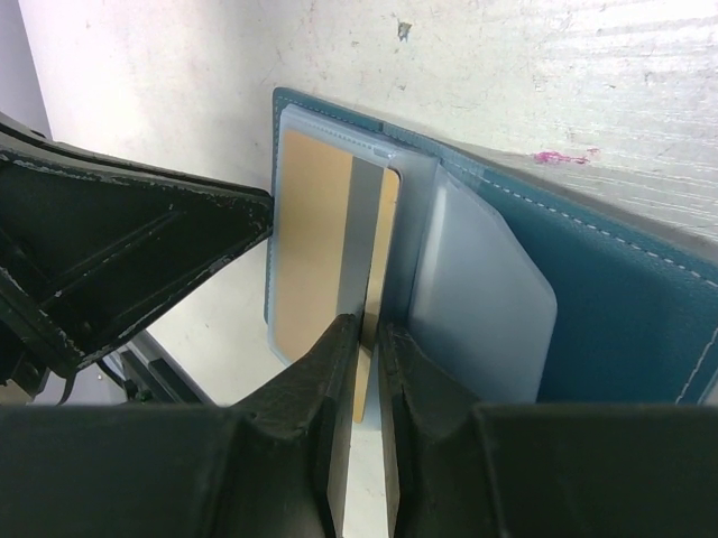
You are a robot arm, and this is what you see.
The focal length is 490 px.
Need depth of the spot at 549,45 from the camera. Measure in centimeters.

About 10.0 centimeters

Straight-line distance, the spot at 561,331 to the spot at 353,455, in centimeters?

About 12.6 centimeters

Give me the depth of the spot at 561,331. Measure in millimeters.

About 112 millimeters

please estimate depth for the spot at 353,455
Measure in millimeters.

About 208 millimeters

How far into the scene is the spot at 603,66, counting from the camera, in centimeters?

About 9.3 centimeters

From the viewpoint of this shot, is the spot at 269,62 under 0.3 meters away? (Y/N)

Y

